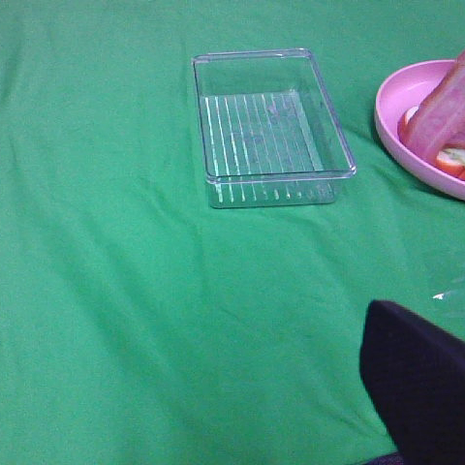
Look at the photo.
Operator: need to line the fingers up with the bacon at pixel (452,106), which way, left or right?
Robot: Right
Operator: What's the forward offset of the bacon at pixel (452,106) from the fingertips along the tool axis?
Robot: Approx. 357 mm
